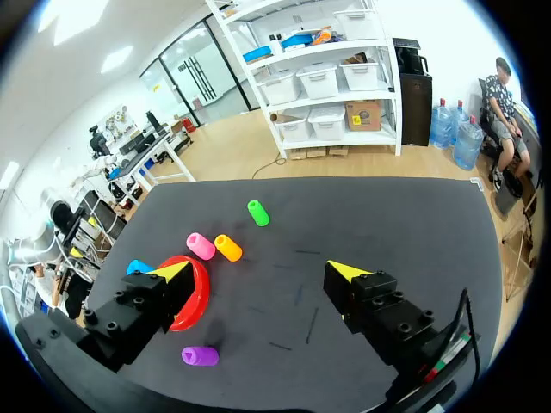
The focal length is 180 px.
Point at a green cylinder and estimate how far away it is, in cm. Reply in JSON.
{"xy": [259, 214], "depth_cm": 34.5}
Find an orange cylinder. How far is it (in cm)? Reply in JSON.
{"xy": [225, 244], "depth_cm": 30.3}
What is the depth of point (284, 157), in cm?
174.0
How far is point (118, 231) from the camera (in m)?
1.637
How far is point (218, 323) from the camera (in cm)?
25.4
